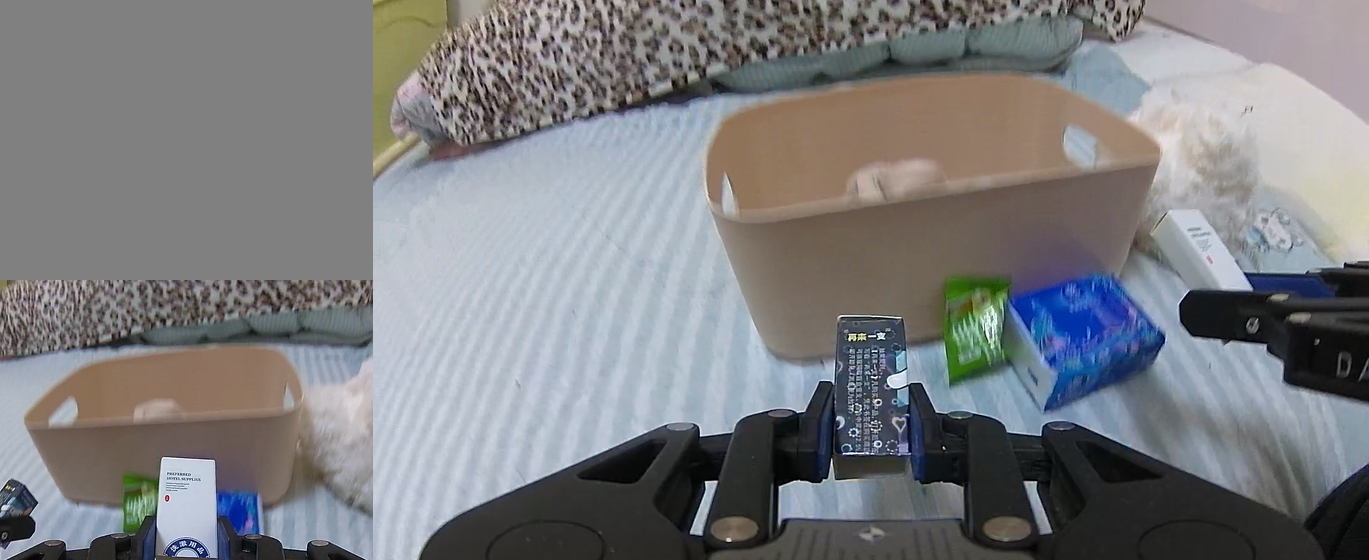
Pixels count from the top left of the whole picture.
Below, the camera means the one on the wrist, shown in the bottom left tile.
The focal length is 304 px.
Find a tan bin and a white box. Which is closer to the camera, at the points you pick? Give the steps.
Tan bin: pixel (165, 449), depth: about 26.7 cm
White box: pixel (187, 507), depth: about 14.2 cm
Comparison: 14.2 < 26.7
Answer: white box
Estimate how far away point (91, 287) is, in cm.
74.3
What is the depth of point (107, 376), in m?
0.446
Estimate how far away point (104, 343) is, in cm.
88.5
